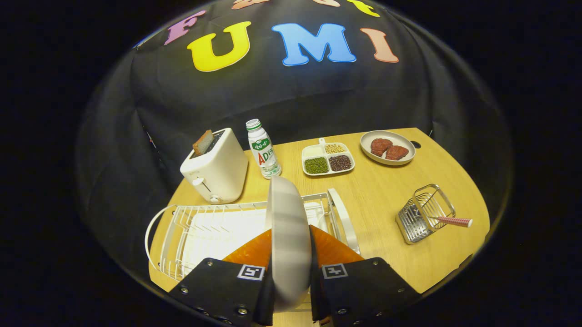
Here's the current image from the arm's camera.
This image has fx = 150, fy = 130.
**Question:** I need to know: is point x=416, y=151 over 0.76m from the camera?
**Answer:** No.

**Question:** Estimate the real-world distance between point x=416, y=151 and point x=172, y=213. (Unit: m) Just the number.
**Answer:** 0.907

**Question:** please estimate depth for point x=172, y=213
(Unit: m) Just the number.
**Answer:** 0.368

**Question:** Estimate the true distance between point x=308, y=86 and point x=387, y=202. (Unit: m) Just the number.
**Answer:** 0.586

**Question:** Point x=236, y=65 is how far from point x=286, y=135? (Unit: m) Just the number.
**Answer:** 0.458

**Question:** Of point x=286, y=135 and point x=236, y=65, which sits deeper in the scene?
**Answer:** point x=286, y=135

**Question:** the depth at point x=308, y=86? (Unit: m) Just the number.
**Answer:** 0.553

